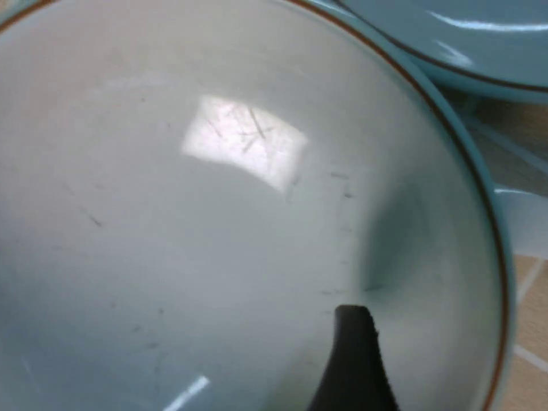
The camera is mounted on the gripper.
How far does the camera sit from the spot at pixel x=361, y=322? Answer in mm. 105 millimetres.
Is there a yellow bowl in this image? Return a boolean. False
